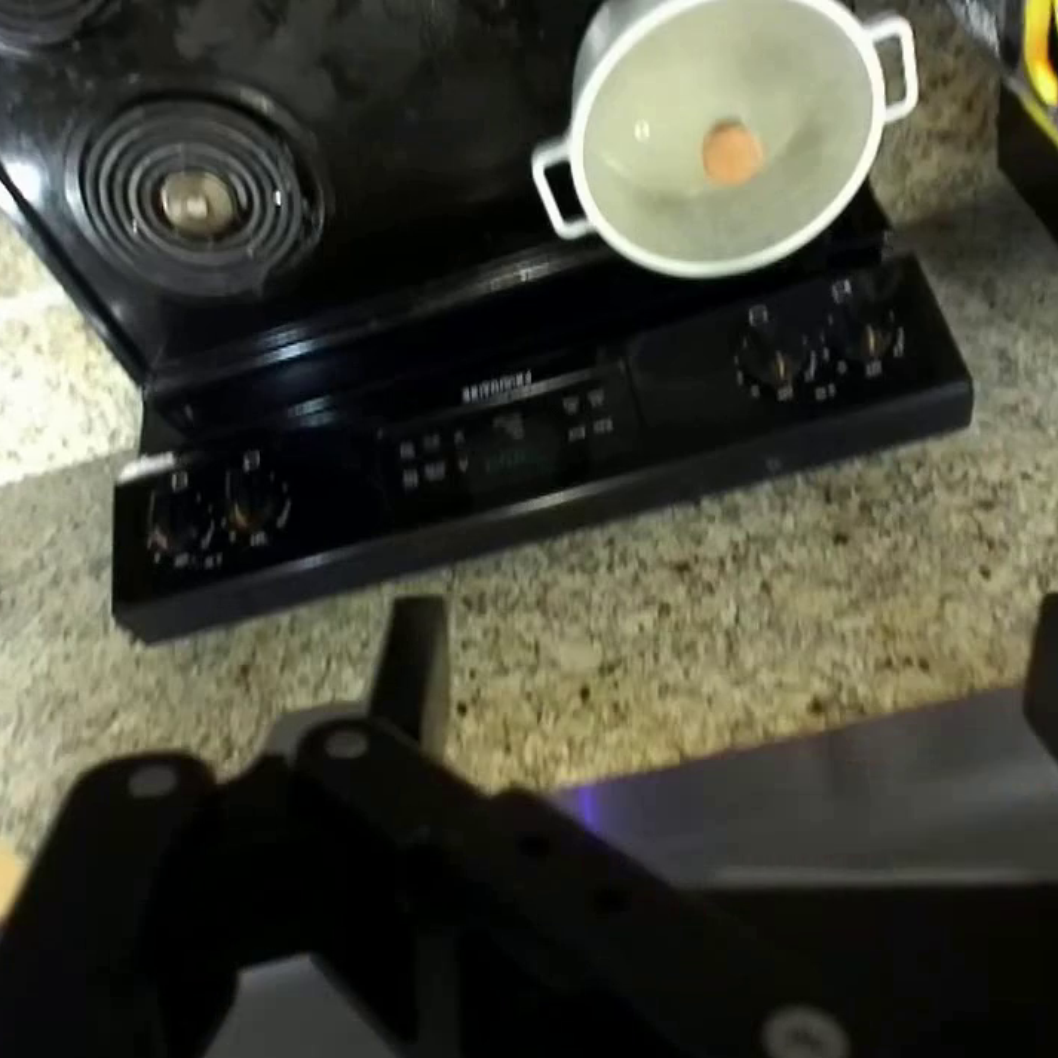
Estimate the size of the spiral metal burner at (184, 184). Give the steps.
Real size ~ 19.2 cm
Edges: (128, 105), (260, 290)
Size in the image = sqrt((260 - 128)**2 + (290 - 105)**2) = 227 px
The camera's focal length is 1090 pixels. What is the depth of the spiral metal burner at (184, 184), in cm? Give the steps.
Distance = focal length * real size / size in the image = 1090 * 19.2 / 227 = 92.2 cm
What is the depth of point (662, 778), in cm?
31.6
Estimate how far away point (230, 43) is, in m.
0.877
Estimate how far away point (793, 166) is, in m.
0.900
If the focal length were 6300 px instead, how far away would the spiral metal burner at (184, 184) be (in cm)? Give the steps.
Distance = focal length * real size / size in the image = 6300 * 19.2 / 227 = 532.9 cm
